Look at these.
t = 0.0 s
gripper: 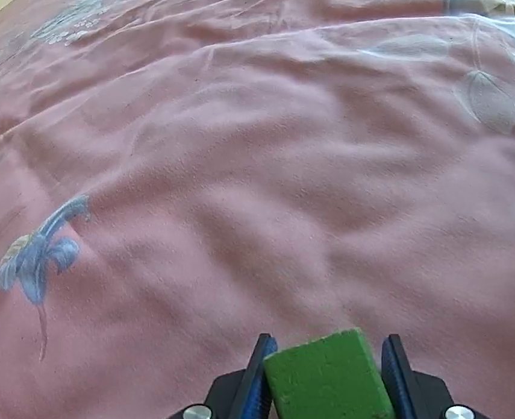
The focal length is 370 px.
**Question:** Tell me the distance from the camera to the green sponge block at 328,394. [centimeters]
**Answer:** I'd say 8.2 centimetres.

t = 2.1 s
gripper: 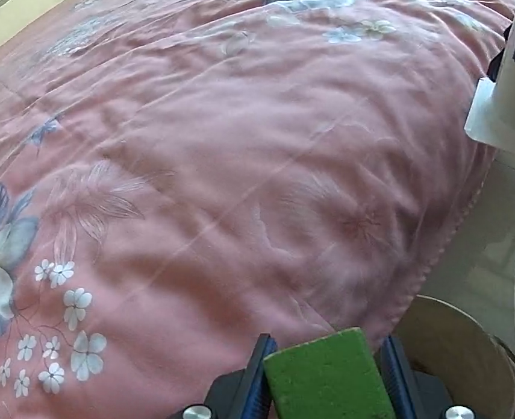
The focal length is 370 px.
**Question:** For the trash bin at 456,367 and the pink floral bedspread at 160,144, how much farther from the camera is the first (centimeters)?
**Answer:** The trash bin at 456,367 is farther by 13.5 centimetres.

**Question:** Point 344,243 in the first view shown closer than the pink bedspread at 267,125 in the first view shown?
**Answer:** yes

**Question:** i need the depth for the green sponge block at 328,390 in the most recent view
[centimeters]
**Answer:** It's roughly 8.3 centimetres from the lens.

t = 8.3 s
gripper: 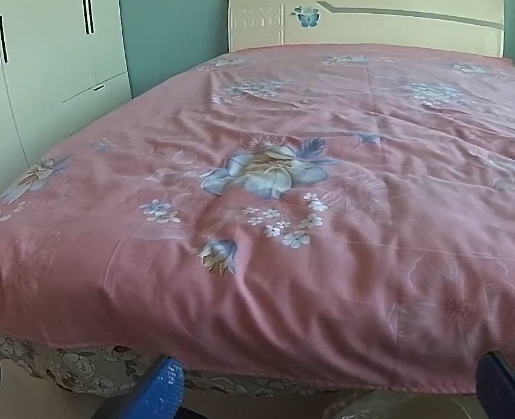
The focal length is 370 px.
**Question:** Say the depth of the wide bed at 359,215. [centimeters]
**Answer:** Close to 46.8 centimetres.

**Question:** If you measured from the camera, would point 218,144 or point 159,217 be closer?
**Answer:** Going with point 159,217.

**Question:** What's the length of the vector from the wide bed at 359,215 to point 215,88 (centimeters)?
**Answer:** Roughly 99.8 centimetres.

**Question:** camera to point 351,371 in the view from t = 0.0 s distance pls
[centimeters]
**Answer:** Somewhere near 8.5 centimetres.

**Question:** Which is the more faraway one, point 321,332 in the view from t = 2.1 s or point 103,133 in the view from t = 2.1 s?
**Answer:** Point 103,133 in the view from t = 2.1 s, by depth.

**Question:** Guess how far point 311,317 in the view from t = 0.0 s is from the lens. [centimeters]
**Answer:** Roughly 13.6 centimetres from the viewpoint.

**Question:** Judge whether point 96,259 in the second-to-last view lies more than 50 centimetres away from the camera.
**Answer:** no

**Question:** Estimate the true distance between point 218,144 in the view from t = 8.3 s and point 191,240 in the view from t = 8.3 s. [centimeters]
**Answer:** About 33.3 centimetres.

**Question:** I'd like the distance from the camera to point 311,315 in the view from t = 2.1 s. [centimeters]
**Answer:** Maybe 22.6 centimetres.

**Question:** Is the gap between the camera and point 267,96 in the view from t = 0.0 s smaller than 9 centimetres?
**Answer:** no

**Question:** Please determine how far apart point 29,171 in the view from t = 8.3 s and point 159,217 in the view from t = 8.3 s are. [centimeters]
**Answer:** Somewhere around 55.9 centimetres.

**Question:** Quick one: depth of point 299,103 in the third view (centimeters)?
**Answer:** Depth: 97.6 centimetres.

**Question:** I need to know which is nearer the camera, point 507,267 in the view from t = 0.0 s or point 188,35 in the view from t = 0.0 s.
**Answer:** Point 507,267 in the view from t = 0.0 s is closest.

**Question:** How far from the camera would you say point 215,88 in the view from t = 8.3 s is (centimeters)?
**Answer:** About 130.5 centimetres.

